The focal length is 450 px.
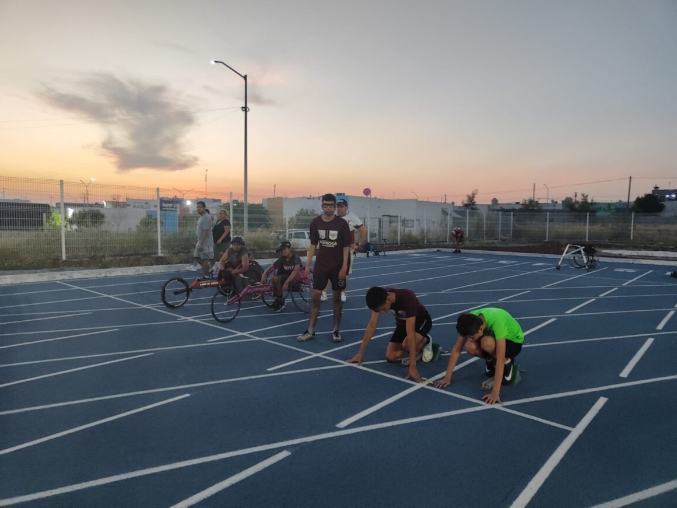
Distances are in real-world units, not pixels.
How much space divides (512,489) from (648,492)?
2.96 feet

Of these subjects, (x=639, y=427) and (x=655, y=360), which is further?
(x=655, y=360)

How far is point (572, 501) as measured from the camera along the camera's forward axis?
2.91 meters

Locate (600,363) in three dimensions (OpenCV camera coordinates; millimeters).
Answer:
(3300, 1372, 5657)

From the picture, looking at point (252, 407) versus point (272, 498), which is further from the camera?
point (252, 407)

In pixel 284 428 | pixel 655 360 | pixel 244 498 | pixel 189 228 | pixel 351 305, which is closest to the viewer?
pixel 244 498

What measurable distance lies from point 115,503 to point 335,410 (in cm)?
191

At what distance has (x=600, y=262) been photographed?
748 inches

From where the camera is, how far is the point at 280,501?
285 centimetres

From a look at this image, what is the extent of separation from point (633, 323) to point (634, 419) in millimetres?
4521

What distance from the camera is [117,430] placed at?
12.3ft

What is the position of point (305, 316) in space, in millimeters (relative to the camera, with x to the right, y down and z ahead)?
(-598, 1144, 8241)

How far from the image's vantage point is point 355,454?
3415 millimetres

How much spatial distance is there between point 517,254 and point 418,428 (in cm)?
2049

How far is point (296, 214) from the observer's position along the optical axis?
20625 mm

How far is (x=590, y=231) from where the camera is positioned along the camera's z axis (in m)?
28.6

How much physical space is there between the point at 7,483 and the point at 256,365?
268 centimetres

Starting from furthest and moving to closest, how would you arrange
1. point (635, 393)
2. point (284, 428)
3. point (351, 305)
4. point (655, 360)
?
point (351, 305)
point (655, 360)
point (635, 393)
point (284, 428)

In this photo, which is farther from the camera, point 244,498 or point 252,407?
point 252,407

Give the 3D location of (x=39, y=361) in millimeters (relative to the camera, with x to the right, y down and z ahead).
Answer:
(-3615, 1298, 5434)

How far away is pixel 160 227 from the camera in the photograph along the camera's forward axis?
52.0 feet

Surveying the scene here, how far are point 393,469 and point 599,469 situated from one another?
4.92ft

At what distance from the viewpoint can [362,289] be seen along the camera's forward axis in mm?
11273
